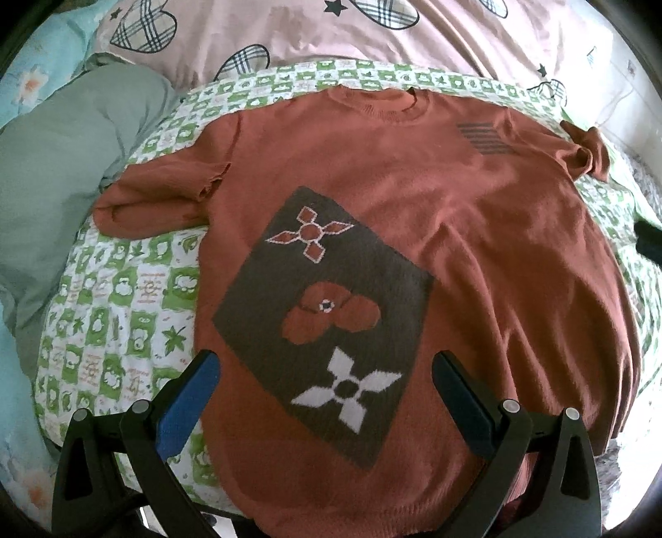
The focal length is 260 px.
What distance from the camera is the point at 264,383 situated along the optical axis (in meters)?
0.153

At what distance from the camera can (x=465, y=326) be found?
149mm

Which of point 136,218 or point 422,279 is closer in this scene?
point 422,279

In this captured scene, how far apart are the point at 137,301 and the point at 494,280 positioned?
33.7 centimetres

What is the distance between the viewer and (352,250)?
195 millimetres

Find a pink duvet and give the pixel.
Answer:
(289, 29)

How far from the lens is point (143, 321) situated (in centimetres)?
20.4

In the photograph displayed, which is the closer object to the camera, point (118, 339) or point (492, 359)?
point (492, 359)

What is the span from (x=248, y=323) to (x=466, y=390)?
147 mm

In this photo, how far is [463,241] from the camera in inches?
7.27

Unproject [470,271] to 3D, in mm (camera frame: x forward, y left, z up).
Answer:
(168, -108, 4)

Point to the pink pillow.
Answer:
(331,32)

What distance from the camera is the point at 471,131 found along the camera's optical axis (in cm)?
26.4

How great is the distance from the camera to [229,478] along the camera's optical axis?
0.121 metres

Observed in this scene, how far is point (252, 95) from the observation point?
396 millimetres

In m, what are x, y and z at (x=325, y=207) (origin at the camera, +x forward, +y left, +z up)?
(0.223, 0.000, 0.062)

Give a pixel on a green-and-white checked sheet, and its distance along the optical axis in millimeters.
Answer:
[123,314], 215 millimeters

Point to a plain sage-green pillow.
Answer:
(62,165)

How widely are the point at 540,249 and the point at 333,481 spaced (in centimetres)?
23.7

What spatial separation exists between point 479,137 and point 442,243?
0.205 meters

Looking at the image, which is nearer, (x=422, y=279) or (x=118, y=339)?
(x=422, y=279)
